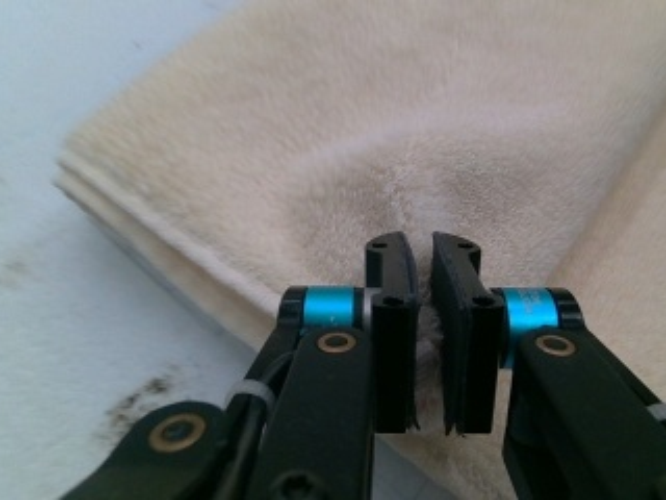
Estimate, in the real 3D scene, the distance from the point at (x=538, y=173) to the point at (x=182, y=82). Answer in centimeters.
That's roughly 12.5 centimeters.
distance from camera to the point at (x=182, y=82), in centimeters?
16.1 centimeters, roughly.
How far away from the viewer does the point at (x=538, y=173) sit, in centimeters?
I'd say 14.5 centimeters.
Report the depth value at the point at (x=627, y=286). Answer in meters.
Around 0.131 meters.
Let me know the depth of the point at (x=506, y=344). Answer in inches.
Somewhere near 3.0 inches.
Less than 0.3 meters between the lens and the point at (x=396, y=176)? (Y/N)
Y
